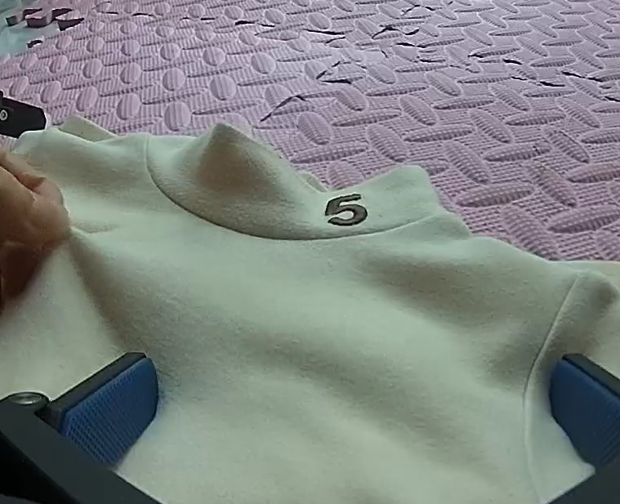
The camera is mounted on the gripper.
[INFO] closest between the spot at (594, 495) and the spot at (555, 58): the spot at (594, 495)
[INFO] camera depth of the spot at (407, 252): 0.185 m
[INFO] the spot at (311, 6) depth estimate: 0.445 m
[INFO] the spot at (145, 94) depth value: 0.342 m
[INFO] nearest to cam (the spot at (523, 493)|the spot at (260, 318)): the spot at (523, 493)
